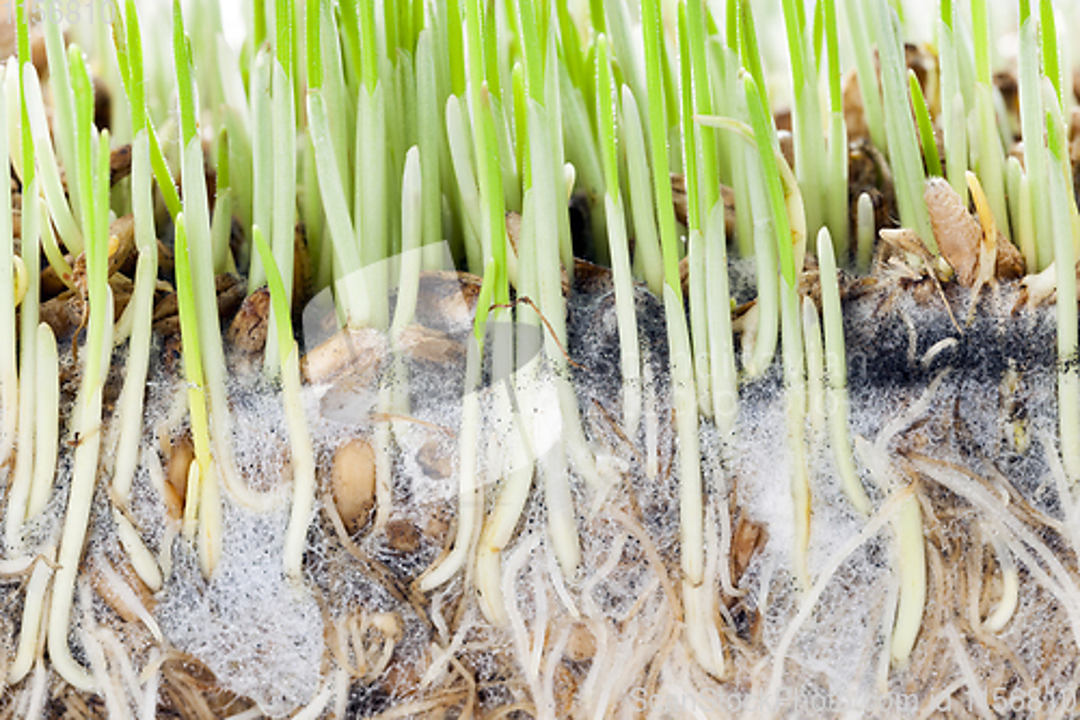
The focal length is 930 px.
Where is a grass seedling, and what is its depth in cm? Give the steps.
Location: (91, 377)
Opposite edges: (74, 684), (78, 52)
Span in the image = √((78 - 74)² + (684 - 52)²) = 632 px
Actual span ≈ 4.8 cm
Distance = focal length · actual span / span in the image = 930 · 4.8 / 632 = 7.1 cm
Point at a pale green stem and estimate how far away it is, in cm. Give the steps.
Location: (78, 500)
Opposite edges: (61, 673), (104, 288)
Span in the image = √((104 - 61)² + (673 - 288)²) = 387 px
Actual span ≈ 2.9 cm
Distance = focal length · actual span / span in the image = 930 · 2.9 / 387 = 7.0 cm
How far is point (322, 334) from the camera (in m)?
0.07
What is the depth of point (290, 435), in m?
0.07
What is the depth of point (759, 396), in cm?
7.2
